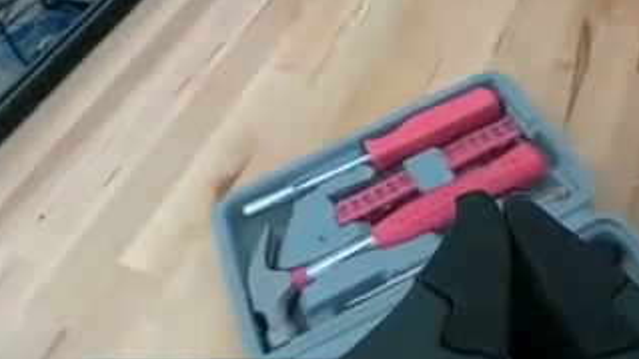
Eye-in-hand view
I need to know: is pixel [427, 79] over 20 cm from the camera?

Yep

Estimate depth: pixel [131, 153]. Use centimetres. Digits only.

52.2

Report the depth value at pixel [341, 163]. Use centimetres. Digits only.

42.1

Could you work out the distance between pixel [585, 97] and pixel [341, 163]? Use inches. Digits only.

6.6

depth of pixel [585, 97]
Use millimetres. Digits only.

405

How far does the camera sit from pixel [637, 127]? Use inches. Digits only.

14.9

